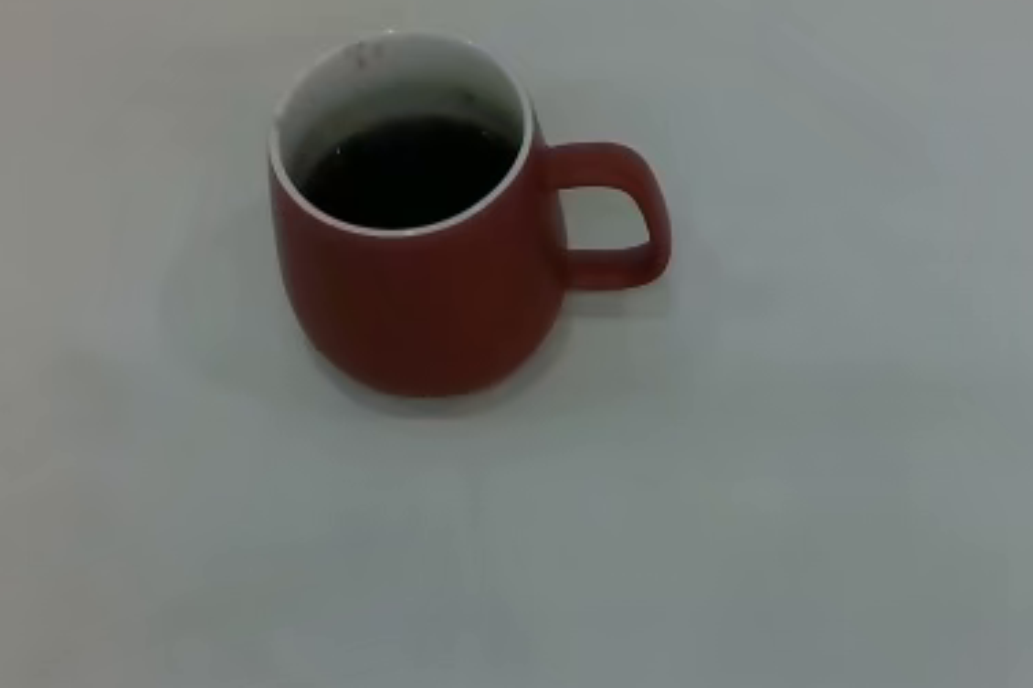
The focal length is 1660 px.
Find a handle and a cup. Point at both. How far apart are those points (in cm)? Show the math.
Handle: at (574, 165), depth ≈ 53.0 cm
Cup: at (423, 311), depth ≈ 51.7 cm
Offset across the image ≈ 6.7 cm
Depth offset = 53.0 - 51.7 = 1.3 cm
Straight-line distance = sqrt(offset across the image^2 + depth offset^2) = sqrt(6.7^2 + 1.3^2) = 6.8 cm
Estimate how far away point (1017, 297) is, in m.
0.588
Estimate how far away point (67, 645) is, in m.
0.525
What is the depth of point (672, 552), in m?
0.540
